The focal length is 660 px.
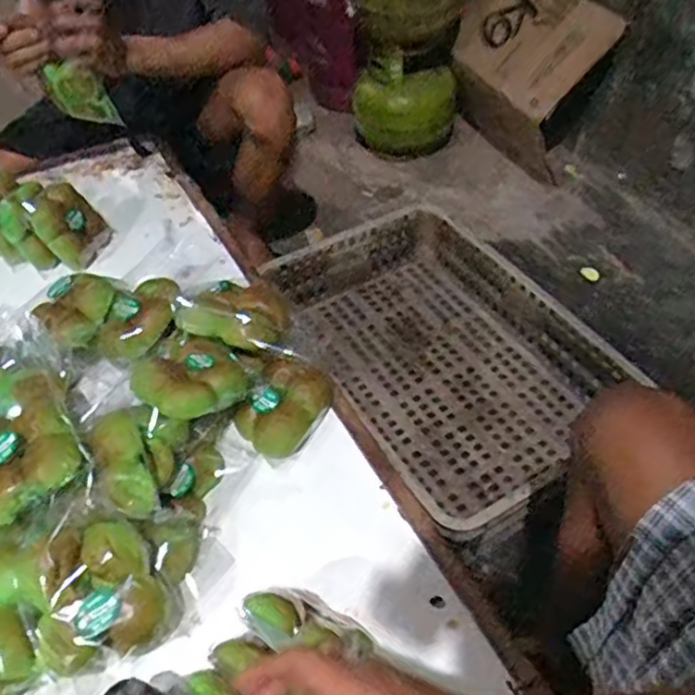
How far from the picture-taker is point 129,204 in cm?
108.1

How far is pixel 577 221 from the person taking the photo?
1.425 meters

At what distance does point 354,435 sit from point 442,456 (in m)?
0.312

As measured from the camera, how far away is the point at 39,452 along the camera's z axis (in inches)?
24.52

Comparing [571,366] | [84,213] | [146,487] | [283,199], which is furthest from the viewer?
[283,199]

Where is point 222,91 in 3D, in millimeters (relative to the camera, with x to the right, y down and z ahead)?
(-222, -453, 1175)

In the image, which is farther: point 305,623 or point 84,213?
point 84,213

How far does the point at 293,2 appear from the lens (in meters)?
1.484

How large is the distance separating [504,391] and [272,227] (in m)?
0.590

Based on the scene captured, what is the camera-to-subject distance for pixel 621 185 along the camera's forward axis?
4.269ft

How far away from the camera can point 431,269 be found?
1.272 meters

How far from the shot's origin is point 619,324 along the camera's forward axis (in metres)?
1.297

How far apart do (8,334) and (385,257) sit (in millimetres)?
697

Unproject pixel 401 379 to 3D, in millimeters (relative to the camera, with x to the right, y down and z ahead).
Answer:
(93, 55, 1145)

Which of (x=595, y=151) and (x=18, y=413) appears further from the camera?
(x=595, y=151)

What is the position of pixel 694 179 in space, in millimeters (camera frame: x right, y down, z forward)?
(605, -292, 1155)

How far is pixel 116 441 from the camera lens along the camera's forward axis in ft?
2.106

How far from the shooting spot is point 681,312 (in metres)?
1.234

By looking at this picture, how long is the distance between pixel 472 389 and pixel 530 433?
4.86 inches

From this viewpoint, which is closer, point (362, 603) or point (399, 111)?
point (362, 603)

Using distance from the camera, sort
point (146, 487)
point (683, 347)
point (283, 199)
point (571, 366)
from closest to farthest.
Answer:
1. point (146, 487)
2. point (571, 366)
3. point (683, 347)
4. point (283, 199)

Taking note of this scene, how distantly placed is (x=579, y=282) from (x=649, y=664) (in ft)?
3.016

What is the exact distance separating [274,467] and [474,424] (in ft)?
1.464
